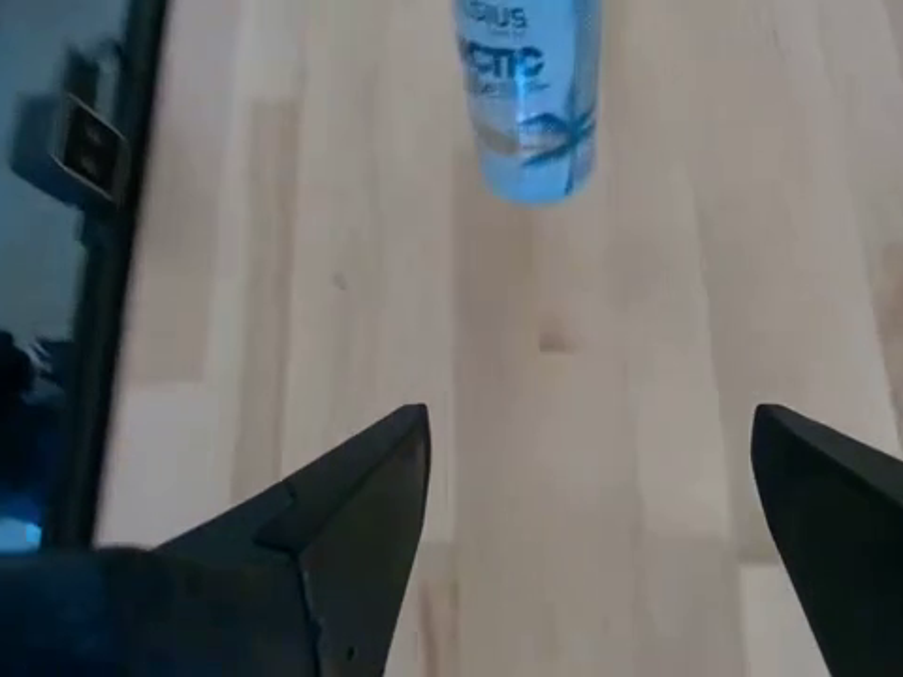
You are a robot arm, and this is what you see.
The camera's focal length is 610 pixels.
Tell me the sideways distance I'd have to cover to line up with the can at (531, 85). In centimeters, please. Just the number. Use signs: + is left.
+1.3
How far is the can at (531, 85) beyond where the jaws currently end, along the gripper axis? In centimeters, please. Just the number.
14.7
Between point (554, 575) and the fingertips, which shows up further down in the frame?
point (554, 575)
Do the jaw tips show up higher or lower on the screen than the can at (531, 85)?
lower
